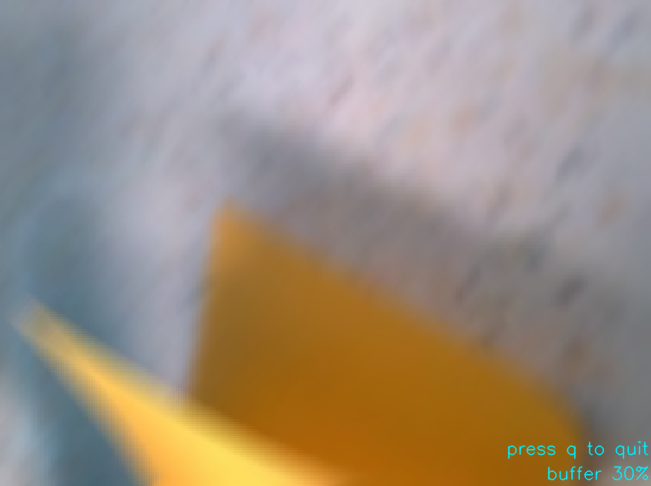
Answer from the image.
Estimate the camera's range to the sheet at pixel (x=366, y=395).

Around 14 cm.

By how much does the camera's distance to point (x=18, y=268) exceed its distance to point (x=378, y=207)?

Around 12 cm.

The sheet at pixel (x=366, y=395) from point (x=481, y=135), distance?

Around 5 cm.

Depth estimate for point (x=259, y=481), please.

Around 15 cm.

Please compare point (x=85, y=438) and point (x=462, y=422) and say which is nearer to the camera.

Point (x=462, y=422).

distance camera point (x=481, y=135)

Around 12 cm.

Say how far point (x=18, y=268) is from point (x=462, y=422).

Around 18 cm.

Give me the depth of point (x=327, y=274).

Around 14 cm.

